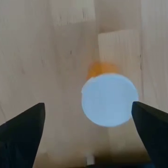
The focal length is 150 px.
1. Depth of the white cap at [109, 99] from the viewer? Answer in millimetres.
Somewhere near 114 mm.
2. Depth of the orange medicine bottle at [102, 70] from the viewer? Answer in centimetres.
Approximately 17.7 cm.
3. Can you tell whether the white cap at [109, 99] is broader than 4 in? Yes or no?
No
